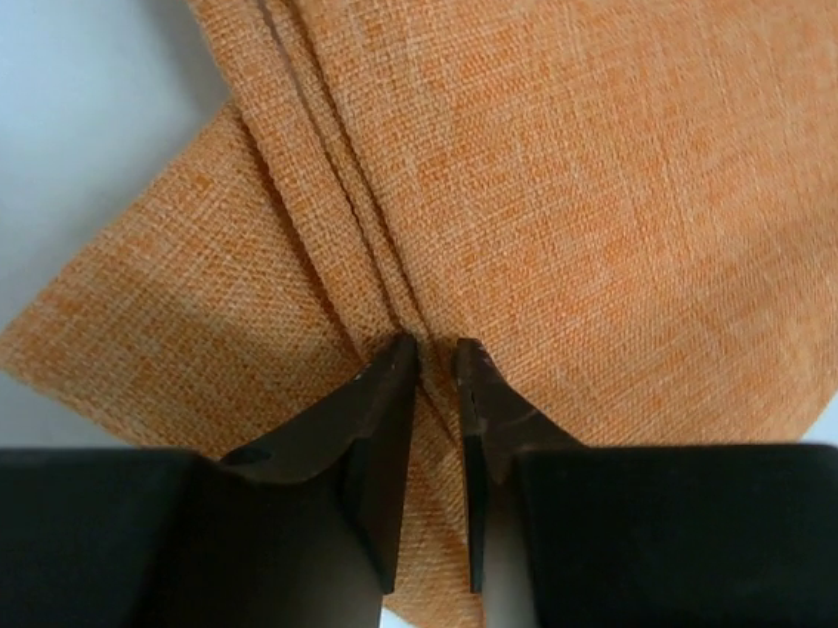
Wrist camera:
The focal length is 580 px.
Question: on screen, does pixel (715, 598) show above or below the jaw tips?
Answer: below

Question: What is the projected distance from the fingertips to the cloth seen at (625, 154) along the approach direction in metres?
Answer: 0.056 m

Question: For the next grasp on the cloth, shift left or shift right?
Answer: right

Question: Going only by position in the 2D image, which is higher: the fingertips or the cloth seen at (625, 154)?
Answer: the cloth seen at (625, 154)

